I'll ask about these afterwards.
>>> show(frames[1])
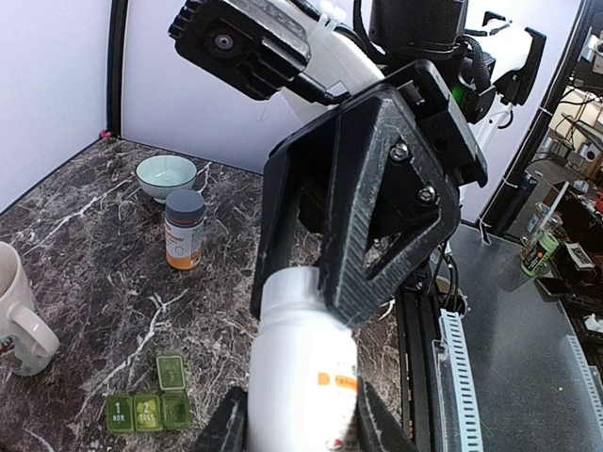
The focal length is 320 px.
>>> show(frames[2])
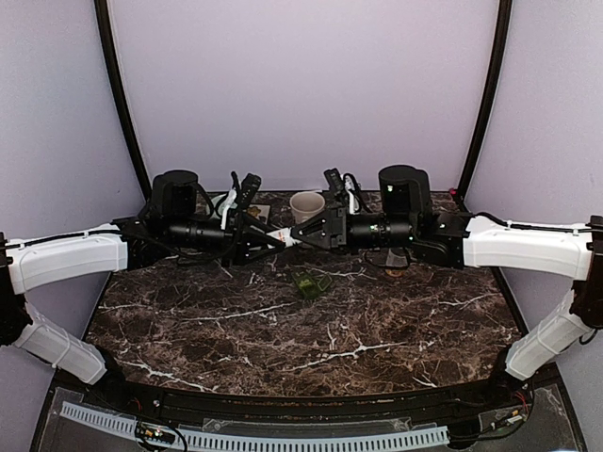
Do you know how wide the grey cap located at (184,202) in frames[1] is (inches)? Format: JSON {"estimate_in": 2.0}
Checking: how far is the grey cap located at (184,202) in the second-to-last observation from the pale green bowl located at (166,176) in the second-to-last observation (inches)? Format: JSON {"estimate_in": 8.4}
